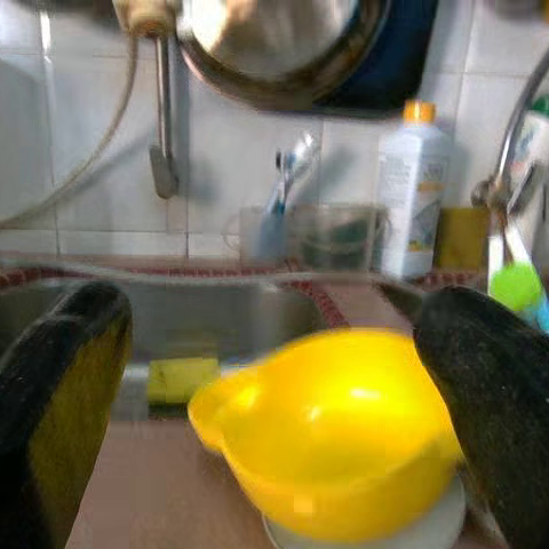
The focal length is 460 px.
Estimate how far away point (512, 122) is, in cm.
62.8
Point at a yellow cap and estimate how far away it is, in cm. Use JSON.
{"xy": [418, 111], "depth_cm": 58.3}
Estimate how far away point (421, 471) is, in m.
0.173
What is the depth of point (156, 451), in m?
0.278
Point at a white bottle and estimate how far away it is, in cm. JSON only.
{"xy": [415, 154], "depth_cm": 57.0}
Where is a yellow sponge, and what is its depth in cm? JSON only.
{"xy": [176, 378], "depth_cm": 60.7}
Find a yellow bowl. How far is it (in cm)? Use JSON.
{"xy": [334, 435], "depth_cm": 23.7}
